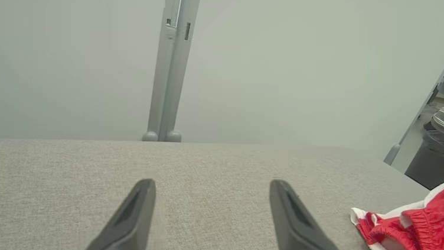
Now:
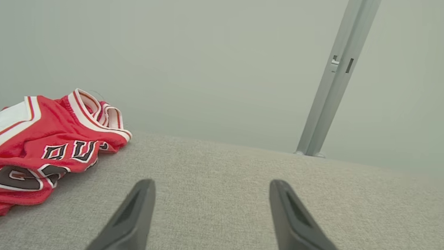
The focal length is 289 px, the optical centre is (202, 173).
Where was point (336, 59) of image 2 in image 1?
[171, 24]
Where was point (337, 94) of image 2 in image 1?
[180, 64]
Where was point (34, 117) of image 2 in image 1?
out of view
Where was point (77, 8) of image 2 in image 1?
out of view
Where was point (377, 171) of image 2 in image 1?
[213, 150]
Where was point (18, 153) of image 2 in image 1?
out of view
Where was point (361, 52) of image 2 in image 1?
[196, 16]
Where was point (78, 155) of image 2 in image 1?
out of view
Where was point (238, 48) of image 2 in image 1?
[45, 9]
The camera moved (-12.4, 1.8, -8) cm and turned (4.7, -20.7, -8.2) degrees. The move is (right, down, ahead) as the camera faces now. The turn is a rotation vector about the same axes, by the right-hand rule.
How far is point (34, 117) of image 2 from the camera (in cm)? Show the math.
Same point in image 1: out of view, so can't triangulate
Depth by eye ≈ 36.8 cm
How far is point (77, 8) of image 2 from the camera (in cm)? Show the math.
Same point in image 1: out of view, so can't triangulate
Depth by eye ≈ 63.2 cm
